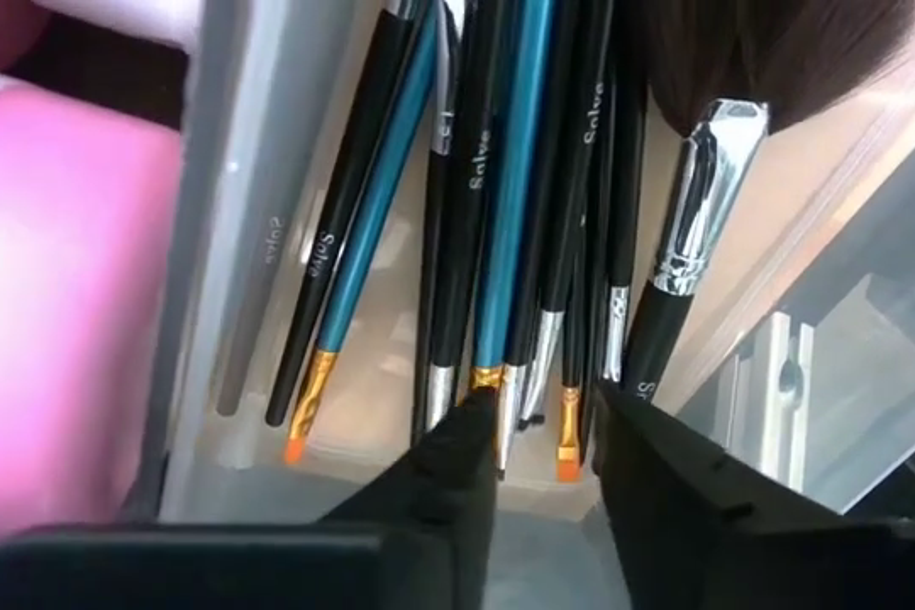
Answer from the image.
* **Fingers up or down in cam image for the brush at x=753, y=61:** up
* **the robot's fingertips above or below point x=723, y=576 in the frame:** above
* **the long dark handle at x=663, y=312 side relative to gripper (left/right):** right
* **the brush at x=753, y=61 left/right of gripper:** right
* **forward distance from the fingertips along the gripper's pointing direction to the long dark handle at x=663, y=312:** 1.1 inches
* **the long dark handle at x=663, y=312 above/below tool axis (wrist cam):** 0.4 inches up
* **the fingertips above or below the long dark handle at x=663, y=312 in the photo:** below
